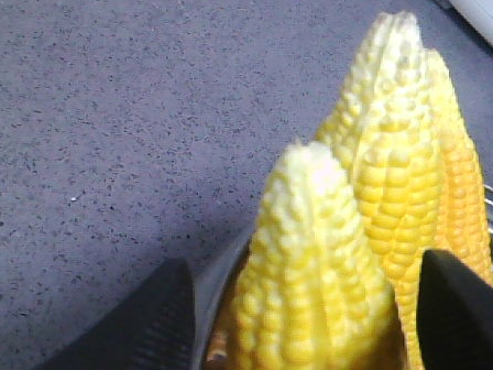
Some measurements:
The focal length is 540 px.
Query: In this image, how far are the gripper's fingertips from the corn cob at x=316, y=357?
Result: 0.6 in.
